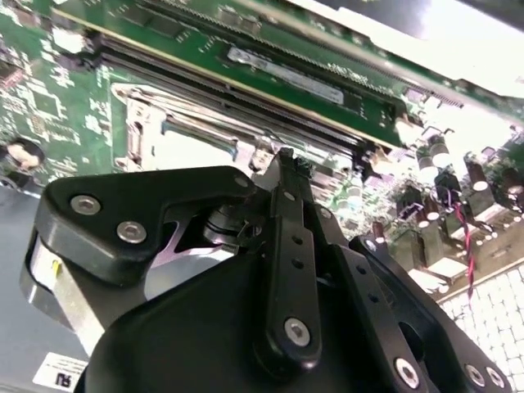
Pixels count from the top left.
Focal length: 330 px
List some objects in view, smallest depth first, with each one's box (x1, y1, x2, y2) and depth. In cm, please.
- green RAM module: [232, 0, 524, 124], 6.5 cm
- green RAM module: [53, 0, 407, 147], 12.2 cm
- black capacitor: [429, 136, 451, 168], 15.1 cm
- black capacitor: [501, 168, 524, 195], 15.3 cm
- black capacitor: [435, 171, 462, 209], 15.4 cm
- black capacitor: [465, 160, 489, 192], 15.4 cm
- red and black wire: [454, 203, 476, 305], 15.6 cm
- black capacitor: [416, 148, 439, 183], 15.7 cm
- black capacitor: [423, 195, 440, 221], 17.3 cm
- black capacitor: [396, 186, 423, 220], 17.4 cm
- black capacitor: [415, 210, 430, 229], 18.0 cm
- green circuit board: [0, 8, 140, 185], 18.8 cm
- black capacitor: [372, 221, 385, 244], 20.2 cm
- black capacitor: [5, 137, 45, 170], 21.2 cm

